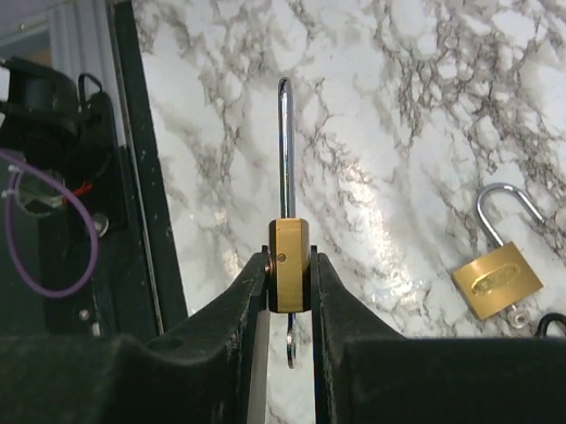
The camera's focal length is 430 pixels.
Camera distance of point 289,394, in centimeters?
40.9 centimeters, roughly.
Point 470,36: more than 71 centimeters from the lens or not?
no
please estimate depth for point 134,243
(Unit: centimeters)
Maybe 49.9 centimeters.
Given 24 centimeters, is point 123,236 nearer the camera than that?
no
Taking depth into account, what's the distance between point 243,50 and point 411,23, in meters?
Straight line: 0.214 meters.
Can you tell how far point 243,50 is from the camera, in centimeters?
I'd estimate 55.5 centimeters.
